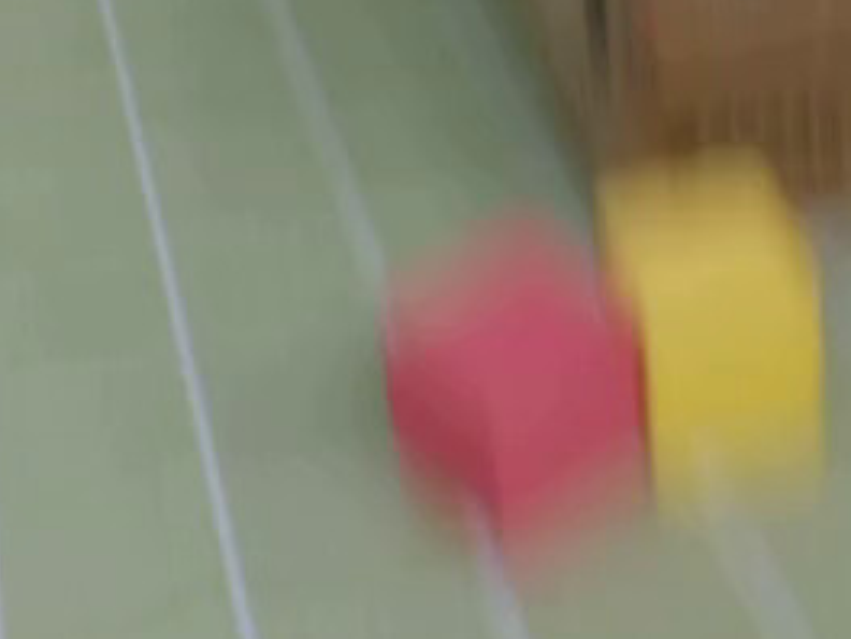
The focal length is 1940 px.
<question>Counting sideways only, which of the yellow cube located at column 704, row 240 or the pink cube located at column 510, row 346 sits farther from the right side of the frame?</question>
<answer>The pink cube.</answer>
<question>Which way should I push the yellow cube located at column 704, row 240 to get it closer to the pink cube located at column 510, row 346: left or right, from the camera's view?</question>
<answer>Left.</answer>
<question>If the image is covered over from the top downward, is the yellow cube located at column 704, row 240 hidden before the pink cube located at column 510, row 346?</question>
<answer>Yes.</answer>
